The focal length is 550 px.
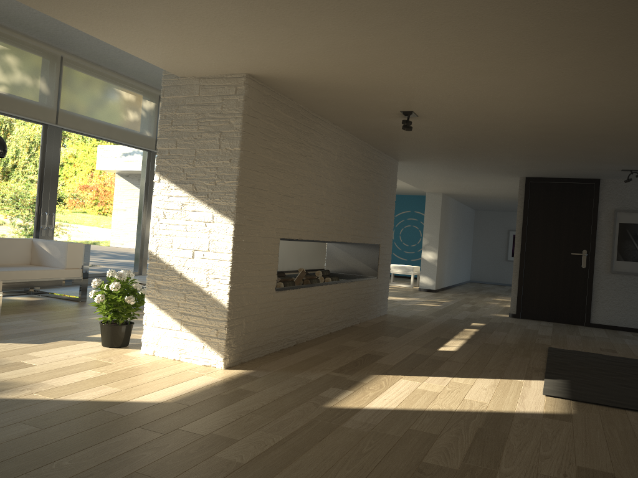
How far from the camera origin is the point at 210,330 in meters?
3.67

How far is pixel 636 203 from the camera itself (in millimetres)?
7086

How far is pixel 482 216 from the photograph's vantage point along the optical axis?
1484 centimetres

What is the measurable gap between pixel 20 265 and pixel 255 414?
4297 millimetres

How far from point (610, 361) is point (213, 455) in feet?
13.1

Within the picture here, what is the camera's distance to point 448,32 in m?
2.68

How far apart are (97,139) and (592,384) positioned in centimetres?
680

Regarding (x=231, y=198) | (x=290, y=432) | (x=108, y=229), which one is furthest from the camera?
(x=108, y=229)

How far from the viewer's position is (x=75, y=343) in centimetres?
406

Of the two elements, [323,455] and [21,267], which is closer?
[323,455]

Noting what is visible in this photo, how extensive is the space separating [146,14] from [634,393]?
385cm

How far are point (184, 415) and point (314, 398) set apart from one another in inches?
30.2

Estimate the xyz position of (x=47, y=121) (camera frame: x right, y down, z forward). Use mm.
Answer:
(-3405, -1392, 6933)

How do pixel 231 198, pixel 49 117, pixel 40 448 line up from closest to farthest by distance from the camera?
1. pixel 40 448
2. pixel 231 198
3. pixel 49 117

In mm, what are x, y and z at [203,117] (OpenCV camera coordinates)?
(-786, -780, 3756)

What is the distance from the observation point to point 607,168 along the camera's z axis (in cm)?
637

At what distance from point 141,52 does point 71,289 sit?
4.72m

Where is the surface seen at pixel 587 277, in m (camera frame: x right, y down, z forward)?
(3.55, 0.60, 7.30)

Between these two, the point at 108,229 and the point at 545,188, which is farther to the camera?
the point at 108,229

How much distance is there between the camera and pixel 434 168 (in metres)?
7.49

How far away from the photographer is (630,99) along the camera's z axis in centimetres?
357

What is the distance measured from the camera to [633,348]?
573 centimetres

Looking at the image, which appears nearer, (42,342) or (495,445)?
(495,445)
